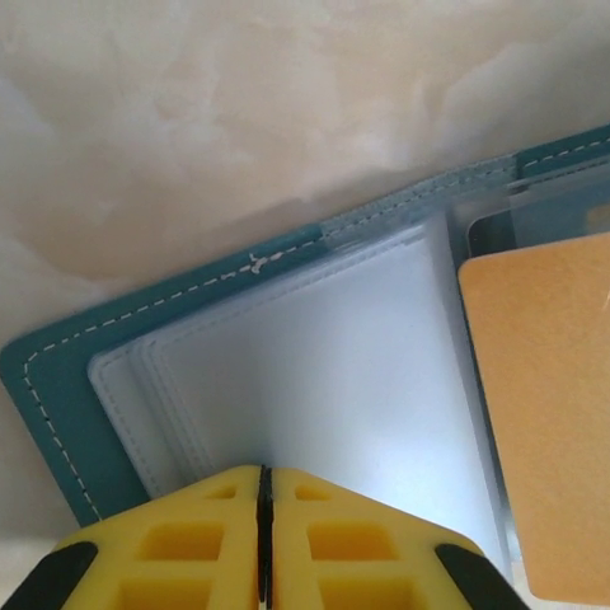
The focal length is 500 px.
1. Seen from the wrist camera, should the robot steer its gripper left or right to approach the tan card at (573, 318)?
right
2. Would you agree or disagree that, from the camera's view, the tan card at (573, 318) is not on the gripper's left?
agree
